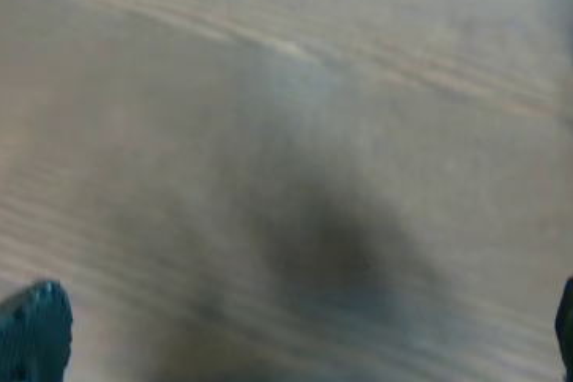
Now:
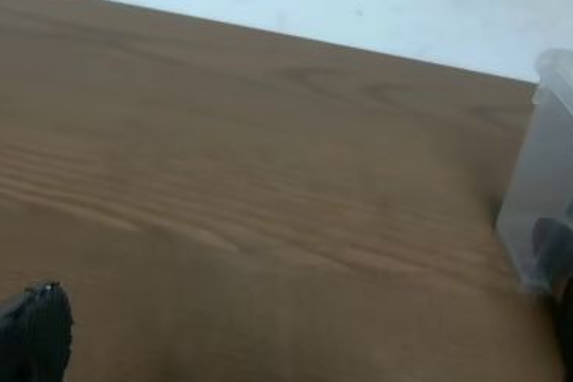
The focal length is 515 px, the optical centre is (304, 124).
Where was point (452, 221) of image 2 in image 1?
[534, 51]
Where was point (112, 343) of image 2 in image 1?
[214, 136]
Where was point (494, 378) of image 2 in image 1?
[554, 193]
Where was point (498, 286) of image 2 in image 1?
[571, 115]
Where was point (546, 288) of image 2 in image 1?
out of view
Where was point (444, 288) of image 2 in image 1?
[517, 112]
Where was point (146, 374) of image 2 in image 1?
[244, 163]
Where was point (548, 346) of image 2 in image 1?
out of view
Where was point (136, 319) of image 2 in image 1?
[233, 118]
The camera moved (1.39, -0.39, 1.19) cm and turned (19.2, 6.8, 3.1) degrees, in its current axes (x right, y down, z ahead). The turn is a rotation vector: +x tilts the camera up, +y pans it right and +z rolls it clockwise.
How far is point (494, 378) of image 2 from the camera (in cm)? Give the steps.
Same point in image 1: (554, 193)
Lens distortion: small
Without the rotation = (554, 193) rotated by (-19.2, -6.8, -3.1) degrees = (511, 362)
Parallax in x = 511 − 494 = 17 px
Pixels from centre = 511 − 304 = 207 px
Depth = (focal length × move right − pixels from centre × move ahead) / parallax = (515 × 1.39 − 207 × 1.19) / 17 = (715.85 − 246.33) / 17 = 469.52 / 17 = 27.6 cm
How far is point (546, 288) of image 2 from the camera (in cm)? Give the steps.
Same point in image 1: out of view, so can't triangulate
Depth by eye ≈ 32.9 cm
